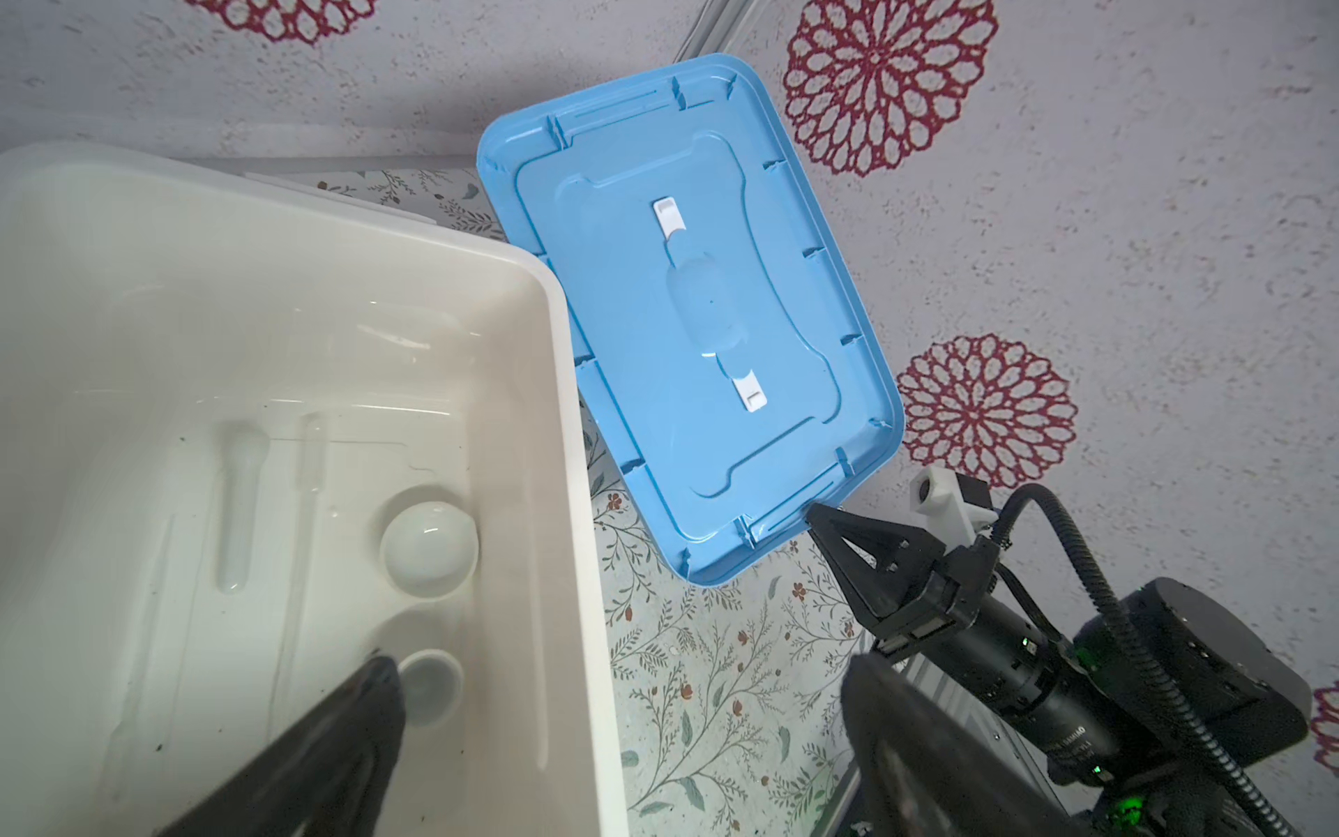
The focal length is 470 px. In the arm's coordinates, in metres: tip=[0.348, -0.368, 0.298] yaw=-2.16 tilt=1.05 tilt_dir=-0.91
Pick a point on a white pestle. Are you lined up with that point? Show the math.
White pestle: at (235, 507)
Going straight down, the gripper lands at: (428, 690)
Gap right in the picture ≈ -0.134 m
Gap up in the picture ≈ 0.101 m
Picture right, in the arm's axes = (cos(yaw), sin(yaw)) = (cos(-2.16), sin(-2.16)) = (-0.556, -0.831)
Picture up, in the arm's axes = (-sin(yaw), cos(yaw)) = (0.831, -0.556)
Move = gap right × picture right + gap up × picture up = -0.134 × (-0.556, -0.831) + 0.101 × (0.831, -0.556) = (0.158, 0.055) m
Target = tip + move = (0.348, -0.368) + (0.158, 0.055) = (0.506, -0.313) m
Length of the move = √(0.158² + 0.055²) = 0.167 m
Lined up (within 0.02 m)? 0.167 ≥ 0.02, so no
